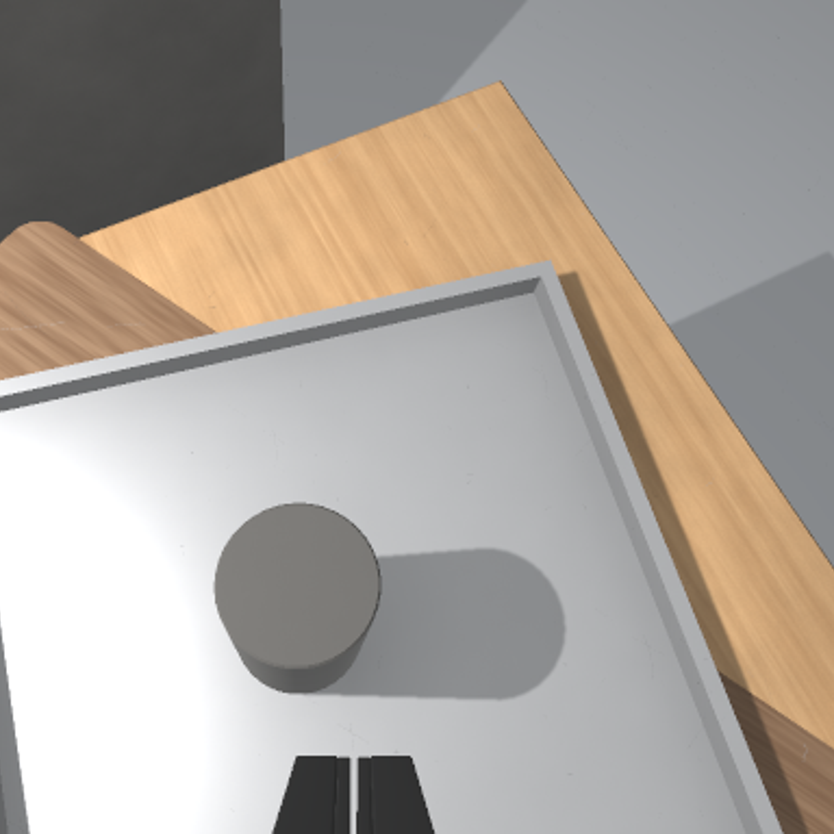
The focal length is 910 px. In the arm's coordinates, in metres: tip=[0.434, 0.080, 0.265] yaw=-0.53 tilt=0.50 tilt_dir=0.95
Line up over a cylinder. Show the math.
Cylinder: at (298, 596)
Going straight down, the gripper lands at: (325, 789)
Error right in the image: about -0.010 m
Error up in the image: about 0.050 m
Image right, in the arm's axes = (cos(yaw), sin(yaw)) = (cos(-0.53), sin(-0.53)) = (0.863, -0.506)
Image up, in the arm's axes = (-sin(yaw), cos(yaw)) = (0.506, 0.863)
Move = error right * image right + error up * image up = -0.010 * (0.863, -0.506) + 0.050 * (0.506, 0.863) = (0.017, 0.048) m
Goal = tip + move = (0.434, 0.080) + (0.017, 0.048) = (0.451, 0.128) m
Length of the move = sqrt(0.017^2 + 0.048^2) = 0.051 m
Lined up already (within 0.02 m)? 0.051 >= 0.02, so no
